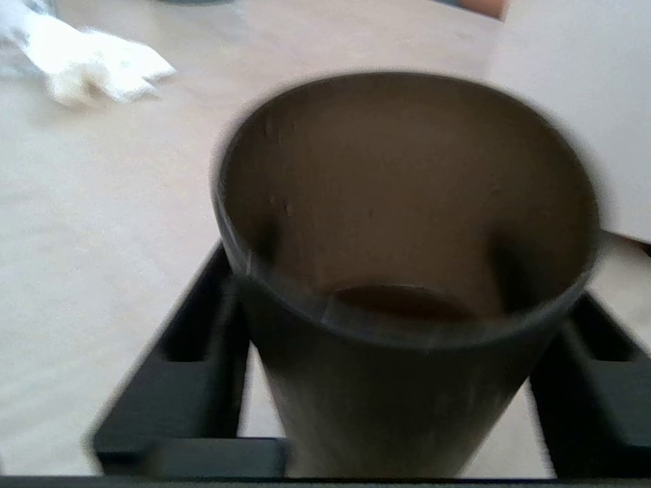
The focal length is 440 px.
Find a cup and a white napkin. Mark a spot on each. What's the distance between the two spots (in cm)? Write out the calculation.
Cup: pixel (403, 192), depth ~ 14.6 cm
White napkin: pixel (83, 59), depth ~ 34.6 cm
Gap across the image ~ 25.9 cm
Depth gap = 34.6 - 14.6 = 20.0 cm
Distance = sqrt(gap across the image**2 + depth gap**2) = sqrt(25.9**2 + 20.0**2) = 32.7 cm
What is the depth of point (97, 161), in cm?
29.7
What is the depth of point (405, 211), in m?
0.150
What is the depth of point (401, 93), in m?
0.130
